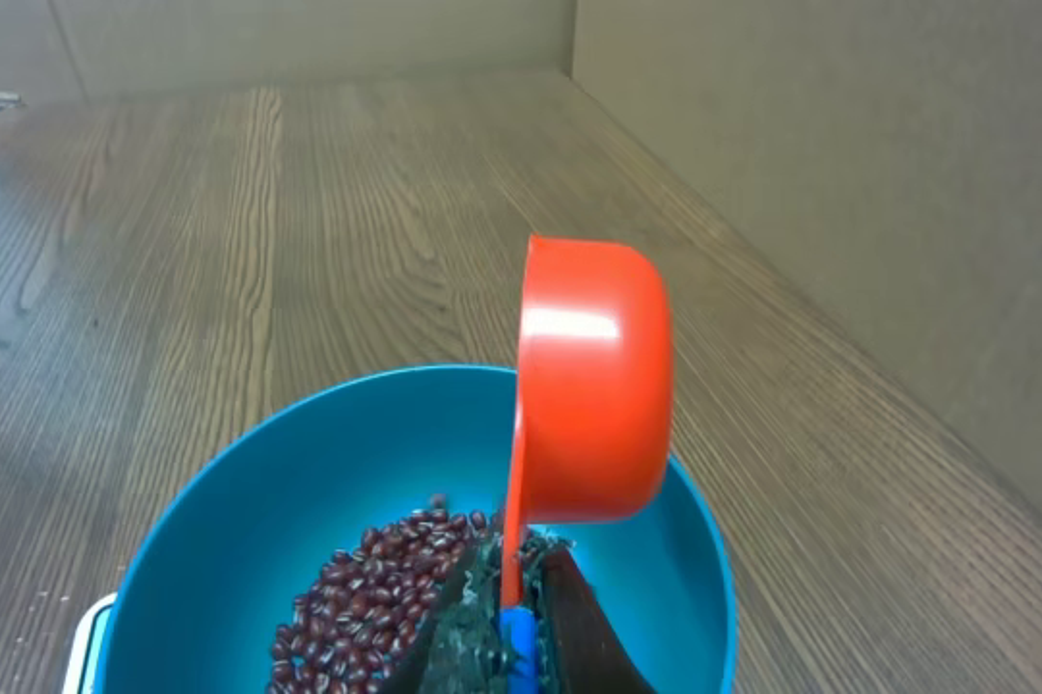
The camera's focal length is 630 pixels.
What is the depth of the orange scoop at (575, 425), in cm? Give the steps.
Real span ≈ 2.9 cm
Edges: (515, 421), (667, 433)
Span in the image = √((667 - 515)² + (433 - 421)²) = 152 px
Distance from the camera = focal length · real span / span in the image = 630 · 2.9 / 152 = 12.0 cm
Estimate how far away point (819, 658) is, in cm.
25.9
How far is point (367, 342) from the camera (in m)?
0.412
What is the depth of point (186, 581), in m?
0.188
